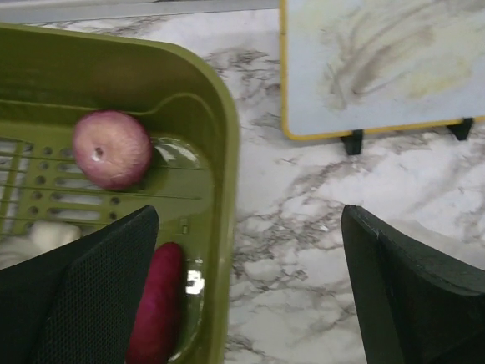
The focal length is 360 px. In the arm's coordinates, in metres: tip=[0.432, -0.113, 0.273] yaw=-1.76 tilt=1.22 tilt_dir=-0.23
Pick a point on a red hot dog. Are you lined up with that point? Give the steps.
Red hot dog: at (160, 301)
Spot straight below the gripper: (237, 242)
Gap right in the image ~ -0.058 m
Gap up in the image ~ -0.037 m
Image right, in the arm's axes = (cos(yaw), sin(yaw)) = (cos(-1.76), sin(-1.76)) = (-0.188, -0.982)
Image up, in the arm's axes = (-sin(yaw), cos(yaw)) = (0.982, -0.188)
Move = gap right * image right + gap up * image up = -0.058 * (-0.188, -0.982) + (-0.037) * (0.982, -0.188) = (-0.025, 0.064) m
New position = tip + move = (0.432, -0.113) + (-0.025, 0.064) = (0.407, -0.049) m
Length of the move = sqrt((-0.025)**2 + 0.064**2) = 0.069 m
Lined up (within 0.02 m)? 0.069 >= 0.02, so no
